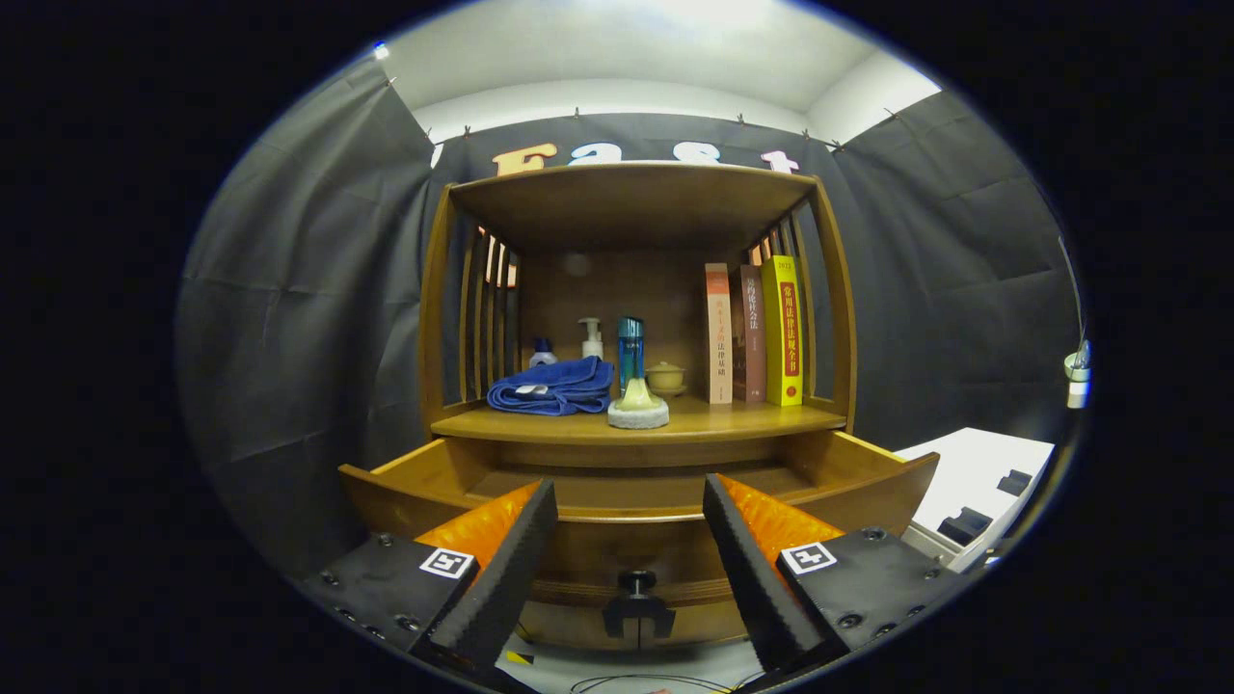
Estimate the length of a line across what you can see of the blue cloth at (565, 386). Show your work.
Real span ≈ 19.8 cm
Edges: (488, 393), (611, 382)
Span in pixels = √((611 - 488)² + (393 - 382)²) = 123 px
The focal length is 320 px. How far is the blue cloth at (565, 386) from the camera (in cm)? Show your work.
Distance from the camera = focal length · real span / span in pixels = 320 · 19.8 / 123 = 51.5 cm
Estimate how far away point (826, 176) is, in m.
1.015
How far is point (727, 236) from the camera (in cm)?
60.3
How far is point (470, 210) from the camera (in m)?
0.433
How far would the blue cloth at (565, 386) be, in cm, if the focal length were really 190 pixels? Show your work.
Distance from the camera = focal length · real span / span in pixels = 190 · 19.8 / 123 = 30.6 cm
